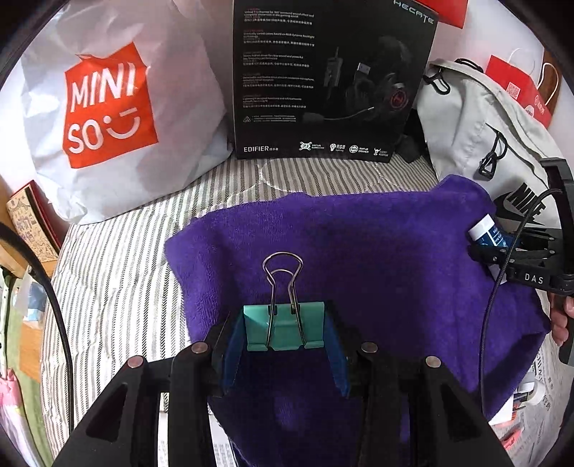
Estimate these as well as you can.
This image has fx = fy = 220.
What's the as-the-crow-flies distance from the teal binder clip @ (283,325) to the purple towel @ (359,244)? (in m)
roughly 0.10 m

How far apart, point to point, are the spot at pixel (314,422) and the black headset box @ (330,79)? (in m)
roughly 0.28 m

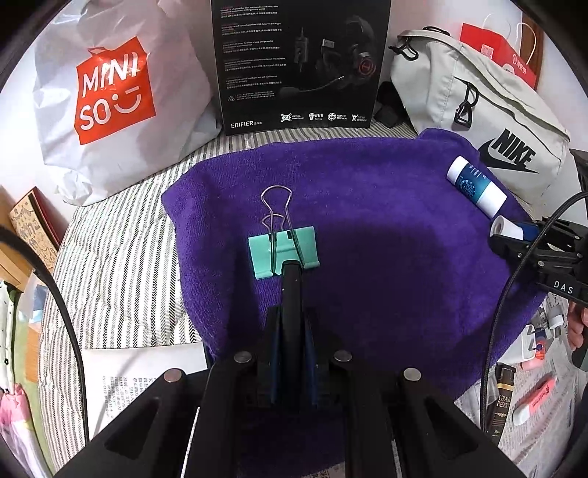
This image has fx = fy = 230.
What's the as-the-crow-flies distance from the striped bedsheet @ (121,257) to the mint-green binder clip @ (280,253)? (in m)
roughly 0.14 m

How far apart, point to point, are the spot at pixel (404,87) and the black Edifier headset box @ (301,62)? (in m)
roughly 0.17 m

